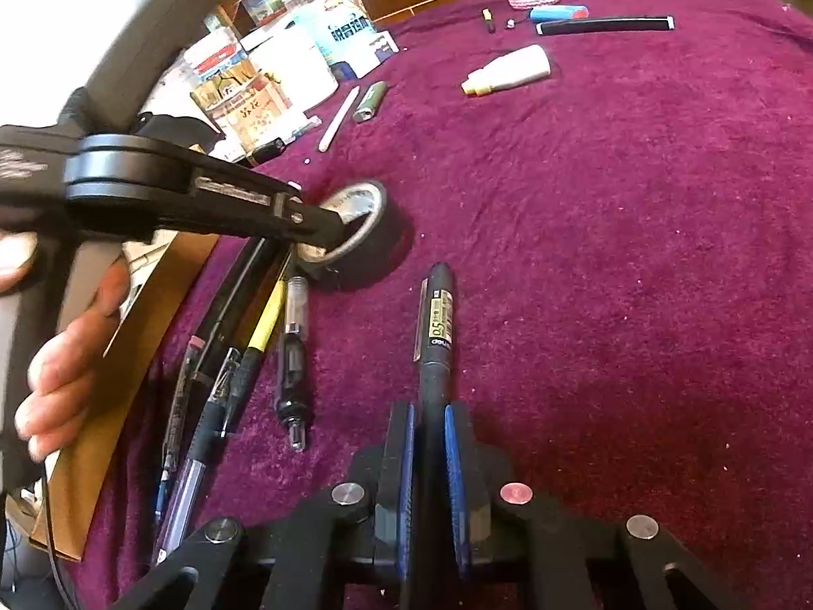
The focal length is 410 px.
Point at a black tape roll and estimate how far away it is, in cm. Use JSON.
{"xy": [380, 229], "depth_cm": 19.2}
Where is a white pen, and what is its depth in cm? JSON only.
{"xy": [335, 123], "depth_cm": 37.2}
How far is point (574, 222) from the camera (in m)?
0.17
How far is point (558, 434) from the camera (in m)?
0.12
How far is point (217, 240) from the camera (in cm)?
32.4
